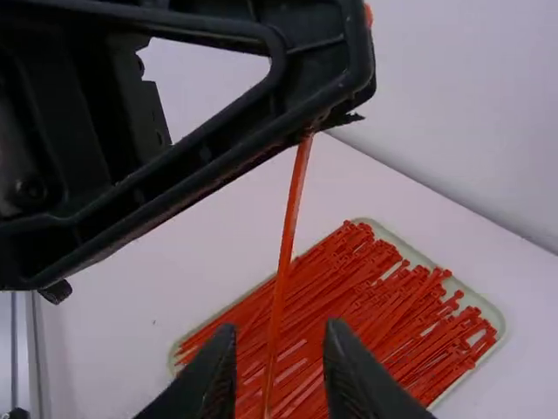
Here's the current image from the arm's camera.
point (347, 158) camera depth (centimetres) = 70.3
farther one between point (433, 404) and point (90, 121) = point (433, 404)
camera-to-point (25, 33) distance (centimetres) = 6.4
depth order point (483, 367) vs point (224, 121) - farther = point (483, 367)
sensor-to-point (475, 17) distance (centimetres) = 40.8
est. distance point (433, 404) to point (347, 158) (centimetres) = 46.7
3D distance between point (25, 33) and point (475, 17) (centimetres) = 49.0
